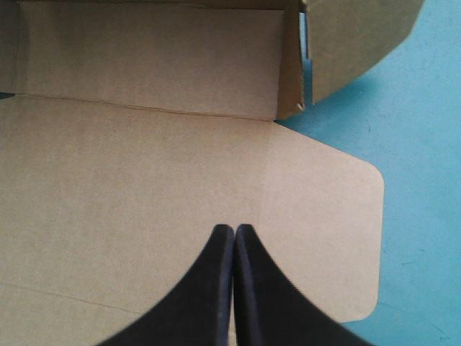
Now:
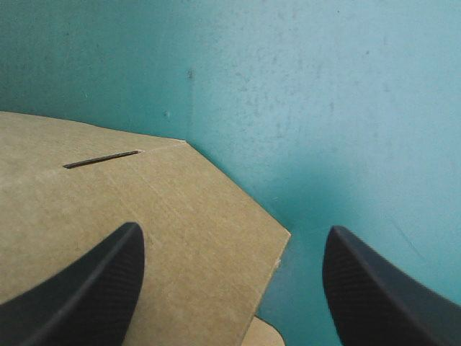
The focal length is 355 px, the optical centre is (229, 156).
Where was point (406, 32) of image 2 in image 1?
out of view
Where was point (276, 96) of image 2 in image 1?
[426, 40]
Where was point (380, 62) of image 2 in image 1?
out of view
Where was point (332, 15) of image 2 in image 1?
out of view
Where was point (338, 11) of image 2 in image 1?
out of view
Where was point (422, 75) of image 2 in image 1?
out of view
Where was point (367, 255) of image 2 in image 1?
on the gripper
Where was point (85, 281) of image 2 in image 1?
on the gripper
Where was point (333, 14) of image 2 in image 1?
out of view
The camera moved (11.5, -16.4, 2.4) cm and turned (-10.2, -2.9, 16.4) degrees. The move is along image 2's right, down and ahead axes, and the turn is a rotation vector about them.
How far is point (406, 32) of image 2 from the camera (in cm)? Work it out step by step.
Match in image 1: out of view, so can't triangulate
Depth: about 24.8 cm
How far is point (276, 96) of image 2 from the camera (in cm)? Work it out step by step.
Match in image 1: (426, 40)
Lens distortion: small
Without the rotation = (426, 40) rotated by (10.2, 2.9, -16.4) degrees = (414, -102)
Parallax in y = -102 - 96 = -198 px
Pixels from centre = -102 - 156 = -258 px
Depth = (focal length * move down - pixels from centre * move ahead) / parallax = (355 * (-16.4) - (-258) * 2.4) / (-198) = (-5822 - (-619.2)) / (-198) = -5202.8 / (-198) = 26.3 cm
